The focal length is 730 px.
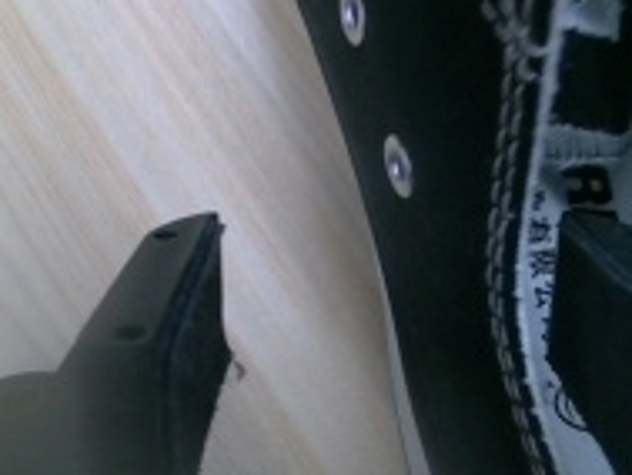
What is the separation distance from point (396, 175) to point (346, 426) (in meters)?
0.057

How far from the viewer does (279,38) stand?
0.147 m

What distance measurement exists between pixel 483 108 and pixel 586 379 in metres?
0.036

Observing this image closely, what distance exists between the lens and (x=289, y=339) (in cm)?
14.5

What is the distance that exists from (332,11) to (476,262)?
0.155 feet

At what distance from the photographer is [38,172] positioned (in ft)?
0.478

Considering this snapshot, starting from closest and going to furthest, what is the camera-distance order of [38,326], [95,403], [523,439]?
[95,403]
[523,439]
[38,326]

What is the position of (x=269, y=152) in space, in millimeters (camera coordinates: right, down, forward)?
(-9, -17, 147)

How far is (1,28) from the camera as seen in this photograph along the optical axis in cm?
14.7

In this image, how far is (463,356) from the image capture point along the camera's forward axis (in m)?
0.112

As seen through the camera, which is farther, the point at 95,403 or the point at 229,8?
the point at 229,8

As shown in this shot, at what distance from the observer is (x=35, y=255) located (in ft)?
0.476

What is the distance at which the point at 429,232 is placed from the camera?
10.9 cm

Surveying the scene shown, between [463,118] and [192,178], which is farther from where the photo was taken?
[192,178]

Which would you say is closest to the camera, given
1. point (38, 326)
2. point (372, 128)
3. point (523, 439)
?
point (523, 439)

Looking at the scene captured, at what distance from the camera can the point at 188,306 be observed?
0.270 ft

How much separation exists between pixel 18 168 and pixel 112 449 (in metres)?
0.090

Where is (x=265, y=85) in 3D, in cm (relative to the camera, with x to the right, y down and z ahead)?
(-1.0, -3.1, 14.7)

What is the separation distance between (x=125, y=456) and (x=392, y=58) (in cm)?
6.4

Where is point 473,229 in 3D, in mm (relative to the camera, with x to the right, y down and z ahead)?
(22, -1, 99)

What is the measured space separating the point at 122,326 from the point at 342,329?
0.075 metres

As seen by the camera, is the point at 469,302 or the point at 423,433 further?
the point at 423,433

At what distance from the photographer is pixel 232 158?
0.146 metres
